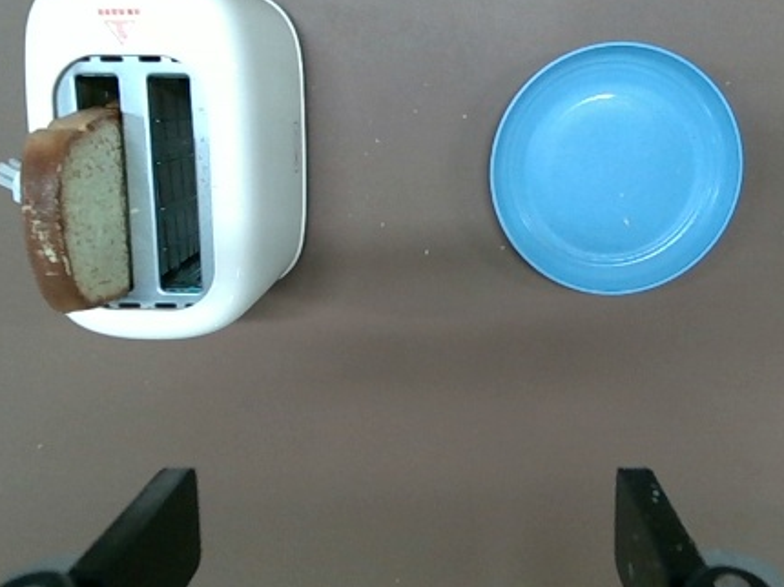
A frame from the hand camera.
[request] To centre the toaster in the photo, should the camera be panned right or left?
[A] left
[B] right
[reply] [A] left
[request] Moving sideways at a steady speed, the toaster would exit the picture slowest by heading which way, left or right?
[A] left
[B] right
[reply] [B] right
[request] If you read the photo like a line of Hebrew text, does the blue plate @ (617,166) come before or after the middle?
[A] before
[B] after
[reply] [A] before
